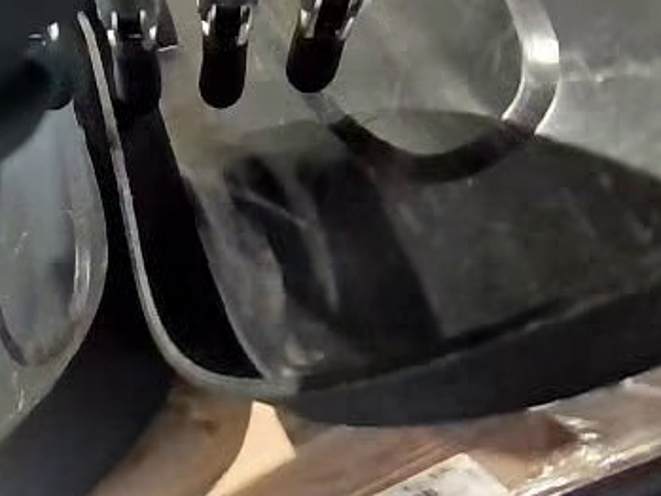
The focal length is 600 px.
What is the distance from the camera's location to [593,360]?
0.368 ft

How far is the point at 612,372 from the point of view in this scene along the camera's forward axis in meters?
0.113

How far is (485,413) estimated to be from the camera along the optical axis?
0.115 m

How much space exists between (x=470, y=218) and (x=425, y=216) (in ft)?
0.033

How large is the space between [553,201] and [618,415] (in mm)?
46

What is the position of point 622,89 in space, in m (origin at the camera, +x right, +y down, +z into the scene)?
(0.067, -0.038, 0.157)

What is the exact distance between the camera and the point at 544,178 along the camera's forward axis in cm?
15.3

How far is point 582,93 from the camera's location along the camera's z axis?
160 millimetres

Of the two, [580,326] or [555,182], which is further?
[555,182]

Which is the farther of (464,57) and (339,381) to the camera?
(464,57)

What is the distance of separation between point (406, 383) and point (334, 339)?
0.025 m

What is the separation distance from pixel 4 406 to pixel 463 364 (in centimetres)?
11.5

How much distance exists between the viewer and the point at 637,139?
0.150 metres

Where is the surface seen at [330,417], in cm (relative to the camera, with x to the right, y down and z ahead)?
(-0.1, 3.2, 12.0)

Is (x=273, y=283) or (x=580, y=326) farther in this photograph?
(x=273, y=283)

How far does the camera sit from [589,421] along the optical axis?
0.139 metres

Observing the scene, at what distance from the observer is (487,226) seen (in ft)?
0.493

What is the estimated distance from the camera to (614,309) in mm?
111

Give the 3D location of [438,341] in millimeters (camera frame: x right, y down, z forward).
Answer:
(20, 18, 125)

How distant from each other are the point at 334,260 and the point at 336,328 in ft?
0.061

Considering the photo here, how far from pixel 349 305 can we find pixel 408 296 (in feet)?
0.043
